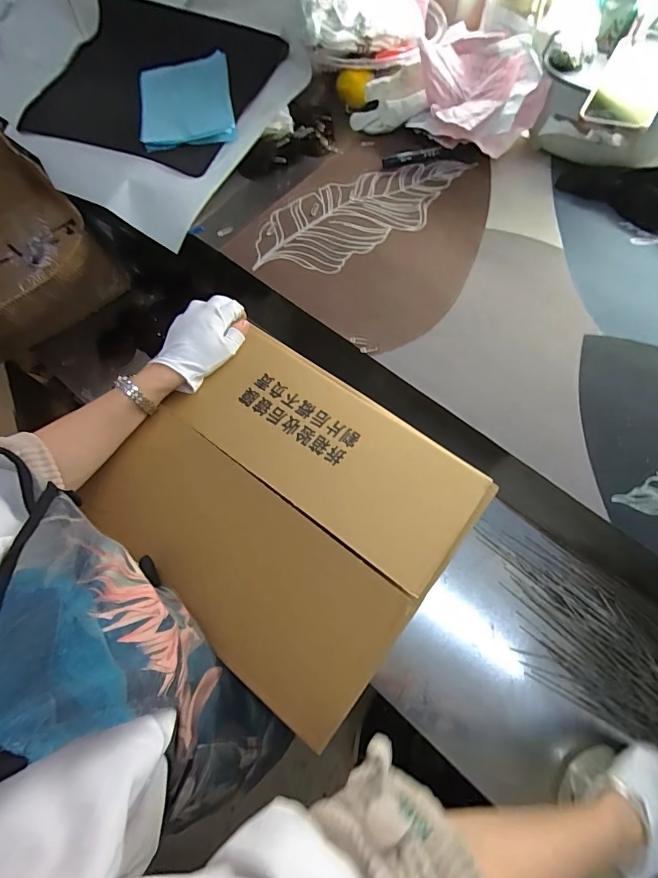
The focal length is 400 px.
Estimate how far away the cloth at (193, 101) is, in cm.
65.4
